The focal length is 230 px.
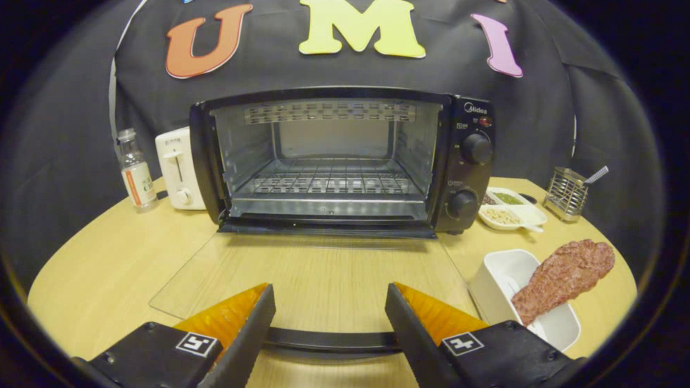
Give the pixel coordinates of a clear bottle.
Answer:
[135,171]

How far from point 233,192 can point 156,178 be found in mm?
609

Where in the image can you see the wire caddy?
(566, 192)

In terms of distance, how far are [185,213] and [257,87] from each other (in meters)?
0.419

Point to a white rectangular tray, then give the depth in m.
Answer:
(497, 289), 0.134 m

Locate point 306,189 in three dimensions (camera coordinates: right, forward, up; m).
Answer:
(-0.055, 0.315, 0.008)

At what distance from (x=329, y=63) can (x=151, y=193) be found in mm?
557

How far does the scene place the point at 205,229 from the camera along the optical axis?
28.5 centimetres

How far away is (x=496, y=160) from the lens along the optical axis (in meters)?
0.612

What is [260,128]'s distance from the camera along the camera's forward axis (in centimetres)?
35.2

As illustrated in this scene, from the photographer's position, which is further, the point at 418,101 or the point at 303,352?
the point at 418,101

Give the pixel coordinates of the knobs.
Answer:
[463, 204]

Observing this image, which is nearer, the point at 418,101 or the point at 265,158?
the point at 418,101

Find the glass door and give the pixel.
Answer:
(306, 275)

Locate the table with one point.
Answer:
(109, 261)

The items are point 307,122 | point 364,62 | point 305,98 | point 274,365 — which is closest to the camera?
point 274,365

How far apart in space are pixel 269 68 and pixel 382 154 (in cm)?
41.2

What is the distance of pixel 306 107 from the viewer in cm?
28.2

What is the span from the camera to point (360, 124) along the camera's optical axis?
40.8 centimetres

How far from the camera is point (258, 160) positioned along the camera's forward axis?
1.136 ft

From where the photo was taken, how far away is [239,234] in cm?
27.6

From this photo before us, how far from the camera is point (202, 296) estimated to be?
0.559 ft

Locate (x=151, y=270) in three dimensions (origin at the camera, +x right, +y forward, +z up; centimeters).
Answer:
(-24.3, 18.6, -10.9)
